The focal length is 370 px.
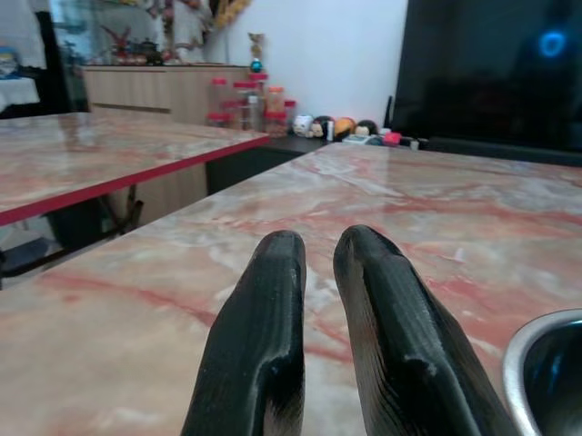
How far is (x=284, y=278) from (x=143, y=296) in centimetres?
26.7

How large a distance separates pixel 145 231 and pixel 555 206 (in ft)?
1.807

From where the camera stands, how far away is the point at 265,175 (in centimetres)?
64.5

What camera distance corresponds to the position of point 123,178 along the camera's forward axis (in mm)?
633

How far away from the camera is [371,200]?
1.746ft

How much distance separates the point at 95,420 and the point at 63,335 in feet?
0.285

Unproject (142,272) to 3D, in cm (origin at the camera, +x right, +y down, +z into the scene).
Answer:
(-14.0, 4.9, 34.1)

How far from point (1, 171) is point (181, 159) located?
305mm

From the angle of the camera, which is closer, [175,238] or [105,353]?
[105,353]

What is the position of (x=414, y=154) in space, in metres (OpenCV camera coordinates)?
(0.272, -0.144, 0.837)

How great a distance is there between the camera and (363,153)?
2.728 ft

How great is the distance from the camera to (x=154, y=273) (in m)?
0.338

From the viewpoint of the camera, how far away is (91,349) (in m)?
0.248

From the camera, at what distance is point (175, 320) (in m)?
0.277

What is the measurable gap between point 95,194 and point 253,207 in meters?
0.281

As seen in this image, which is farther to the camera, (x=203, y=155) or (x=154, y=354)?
(x=203, y=155)

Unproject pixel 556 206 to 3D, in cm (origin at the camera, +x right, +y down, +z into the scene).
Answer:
(37.2, -1.7, 52.3)

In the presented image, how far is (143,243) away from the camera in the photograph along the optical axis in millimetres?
396

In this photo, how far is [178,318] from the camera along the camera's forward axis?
0.279m

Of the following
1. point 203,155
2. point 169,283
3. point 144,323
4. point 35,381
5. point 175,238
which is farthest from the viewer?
point 203,155

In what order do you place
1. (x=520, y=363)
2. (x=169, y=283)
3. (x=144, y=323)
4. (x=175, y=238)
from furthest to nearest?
(x=175, y=238) → (x=169, y=283) → (x=144, y=323) → (x=520, y=363)

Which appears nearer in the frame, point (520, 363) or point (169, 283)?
point (520, 363)

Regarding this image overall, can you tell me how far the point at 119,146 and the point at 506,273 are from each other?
0.817m
